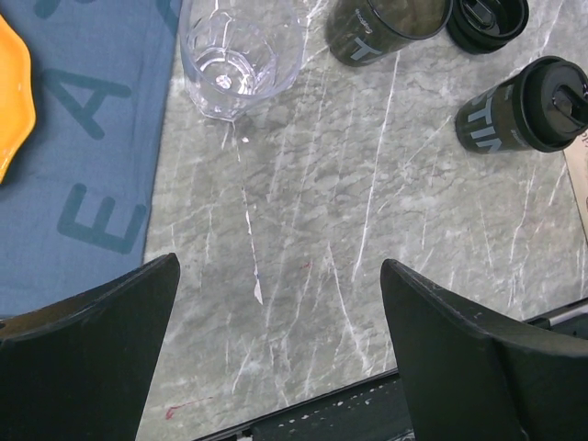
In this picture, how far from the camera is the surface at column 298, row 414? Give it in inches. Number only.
13.6
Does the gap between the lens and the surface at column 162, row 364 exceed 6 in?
yes
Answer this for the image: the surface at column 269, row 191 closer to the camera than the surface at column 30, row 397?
no
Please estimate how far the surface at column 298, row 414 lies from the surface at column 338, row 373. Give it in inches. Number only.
2.2
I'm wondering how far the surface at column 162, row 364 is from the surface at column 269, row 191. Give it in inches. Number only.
7.0
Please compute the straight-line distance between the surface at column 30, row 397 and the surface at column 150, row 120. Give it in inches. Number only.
10.5
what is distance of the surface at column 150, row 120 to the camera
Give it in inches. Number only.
11.7
